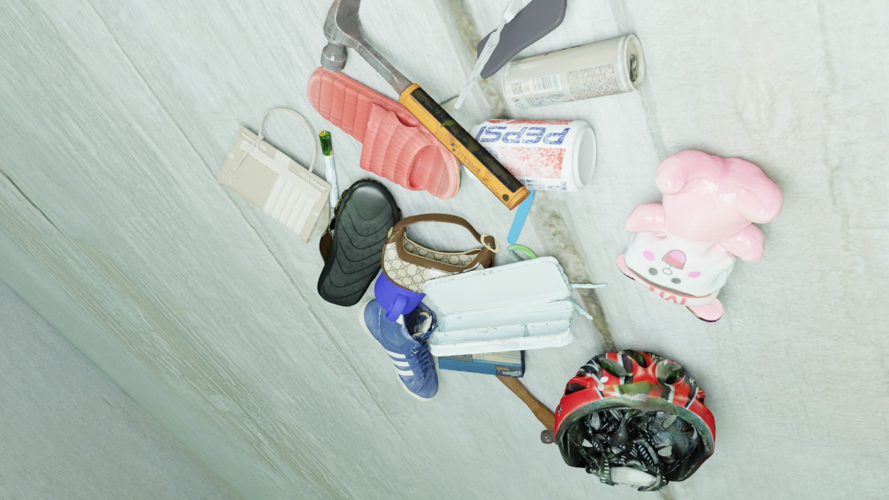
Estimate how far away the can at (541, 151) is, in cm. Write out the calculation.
Opposite edges: (474, 137), (595, 140)
True size across the line of sight ≈ 13.8 cm
Size in pixels = √((595 - 474)² + (140 - 137)²) = 121 px
Focal length ≈ 640 px
Depth = focal length · true size / size in pixels = 640 · 13.8 / 121 = 73.0 cm
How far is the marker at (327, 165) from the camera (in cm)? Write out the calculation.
Opposite edges: (324, 130), (335, 207)
True size across the line of sight ≈ 11.7 cm
Size in pixels = √((335 - 324)² + (207 - 130)²) = 78 px
Depth = focal length · true size / size in pixels = 640 · 11.7 / 78 = 96.0 cm
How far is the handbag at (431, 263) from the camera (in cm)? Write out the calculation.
Opposite edges: (386, 275), (491, 236)
True size across the line of sight ≈ 16.3 cm
Size in pixels = √((491 - 386)² + (275 - 236)²) = 112 px
Depth = focal length · true size / size in pixels = 640 · 16.3 / 112 = 93.1 cm
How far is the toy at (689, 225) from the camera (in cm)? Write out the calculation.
Opposite edges: (742, 158), (659, 295)
True size across the line of sight ≈ 17.7 cm
Size in pixels = √((742 - 659)² + (295 - 158)²) = 160 px
Depth = focal length · true size / size in pixels = 640 · 17.7 / 160 = 70.8 cm
